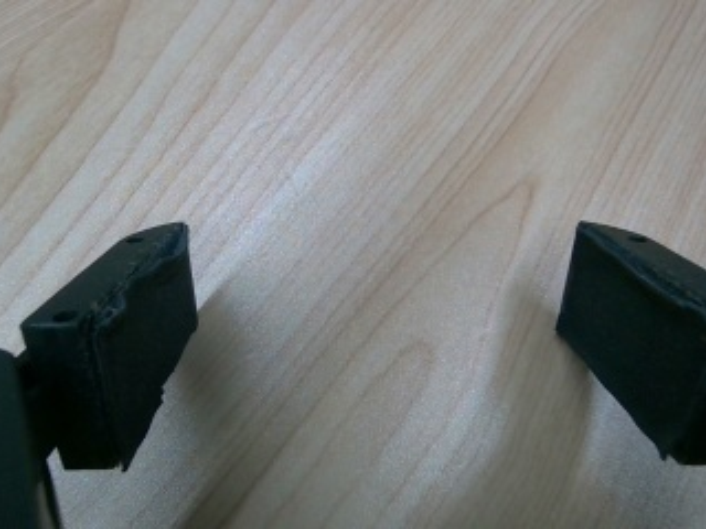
Q: Depth comparison between the spot at pixel 484,100 and the spot at pixel 497,327: which is farther?
A: The more distant is the spot at pixel 484,100.
Q: Depth comparison between the spot at pixel 702,501 and the spot at pixel 195,51: which is farther?
A: The more distant is the spot at pixel 195,51.
Q: Depth comparison between the spot at pixel 479,150 and the spot at pixel 111,278: which is farther?
A: The more distant is the spot at pixel 479,150.
Q: Find the distance between the spot at pixel 245,25 and the camera.
A: 13.7 cm.
